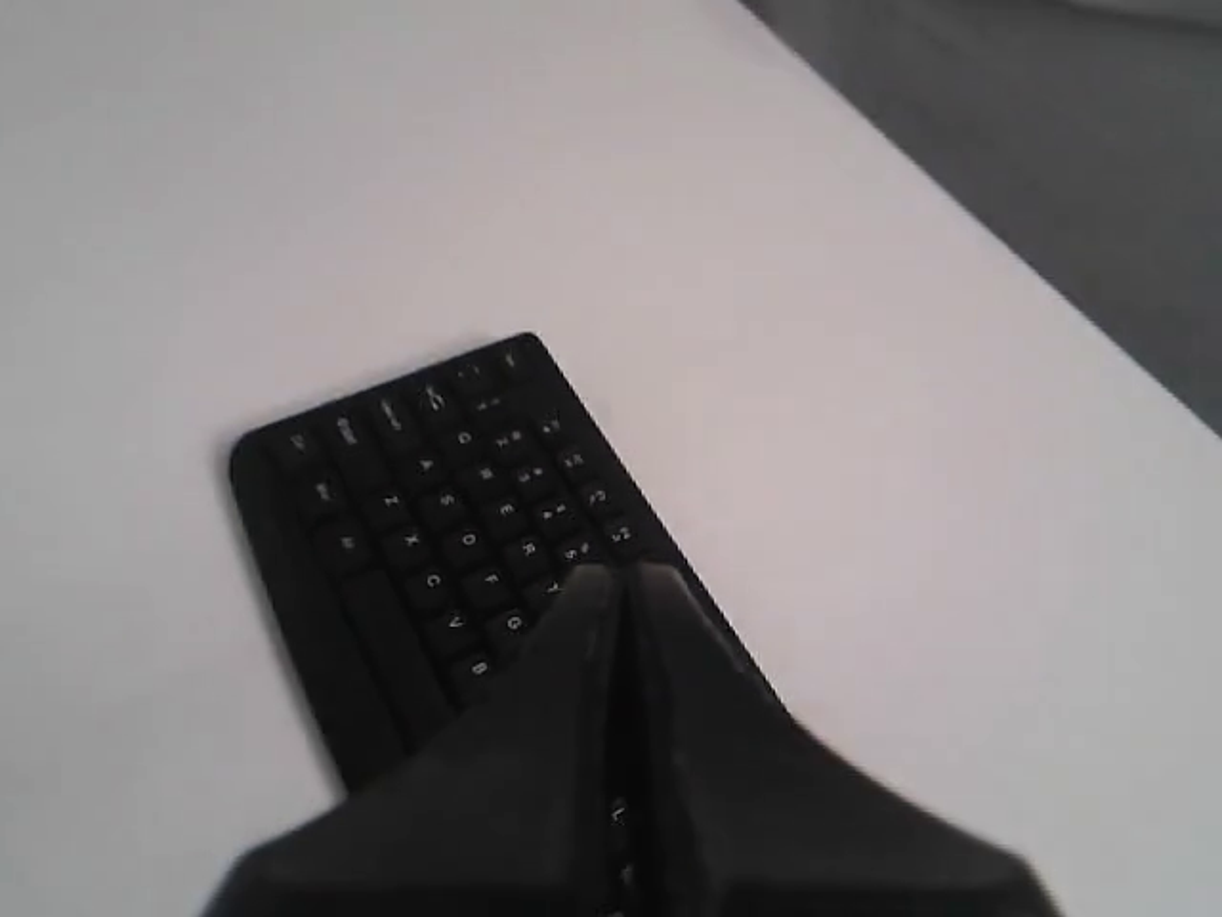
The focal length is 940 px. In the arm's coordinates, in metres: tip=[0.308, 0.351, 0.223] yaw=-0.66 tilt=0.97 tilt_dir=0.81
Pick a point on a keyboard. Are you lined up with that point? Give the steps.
Keyboard: at (422, 511)
Going straight down, the gripper lands: below the image
Error right in the image ≈ -0.039 m
Error up in the image ≈ 0.141 m
Image right, in the arm's axes = (cos(yaw), sin(yaw)) = (cos(-0.66), sin(-0.66)) = (0.790, -0.613)
Image up, in the arm's axes = (-sin(yaw), cos(yaw)) = (0.613, 0.790)
Move = error right × image right + error up × image up = -0.039 × (0.790, -0.613) + 0.141 × (0.613, 0.790) = (0.056, 0.135) m
New position = tip + move = (0.308, 0.351) + (0.056, 0.135) = (0.364, 0.486) m
Length of the move = √(0.056² + 0.135²) = 0.146 m
Lined up (within 0.02 m)? 0.146 ≥ 0.02, so no
